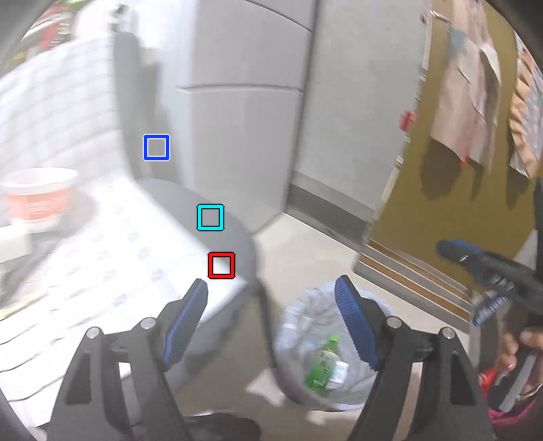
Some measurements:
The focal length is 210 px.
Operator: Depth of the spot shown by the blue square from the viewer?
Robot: about 521 mm
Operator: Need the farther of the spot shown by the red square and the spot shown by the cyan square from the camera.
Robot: the spot shown by the cyan square
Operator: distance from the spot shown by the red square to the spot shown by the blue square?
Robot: about 517 mm
